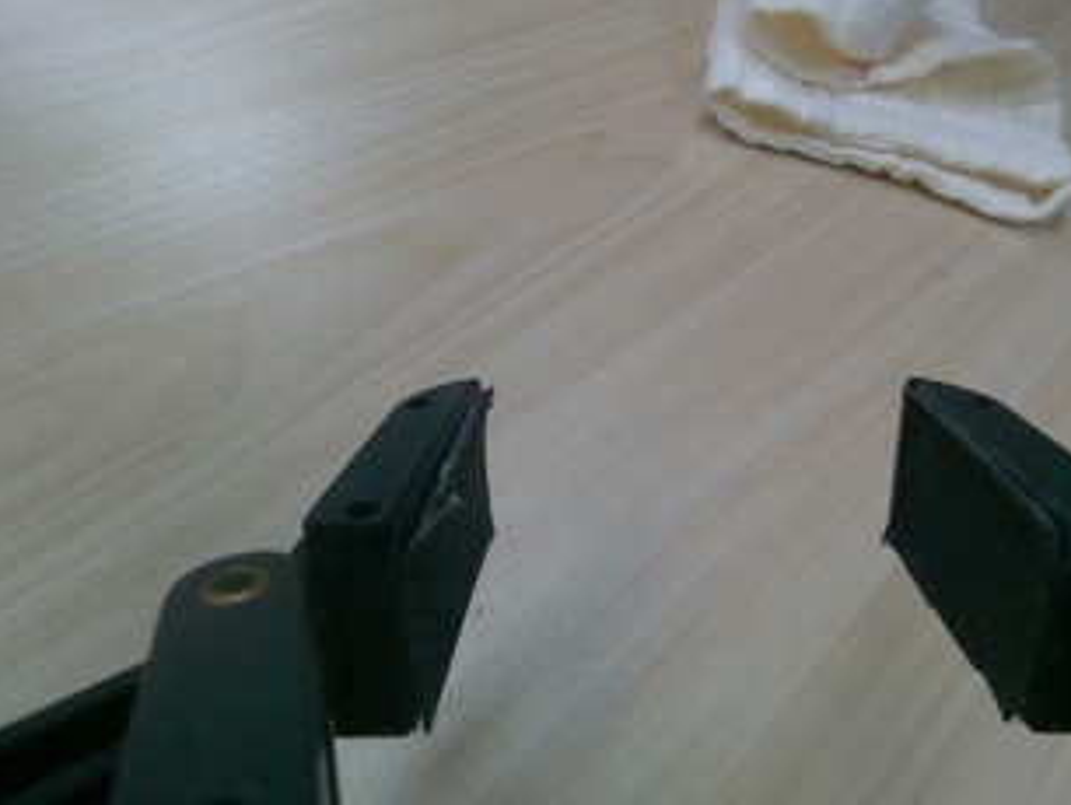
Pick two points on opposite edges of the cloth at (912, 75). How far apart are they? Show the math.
Physical size ≈ 13.5 cm
Edge pixels: (718, 16), (1060, 120)
Size in pixels = √((1060 − 718)² + (120 − 16)²) = 357 px
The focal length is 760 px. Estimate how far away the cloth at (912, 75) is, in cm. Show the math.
Depth = focal length × physical size / size in pixels = 760 × 13.5 / 357 = 28.7 cm
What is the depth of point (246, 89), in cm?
22.9
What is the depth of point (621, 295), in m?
0.207
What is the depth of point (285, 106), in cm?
22.8
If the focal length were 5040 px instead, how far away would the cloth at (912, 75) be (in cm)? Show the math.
Depth = focal length × physical size / size in pixels = 5040 × 13.5 / 357 = 190.6 cm
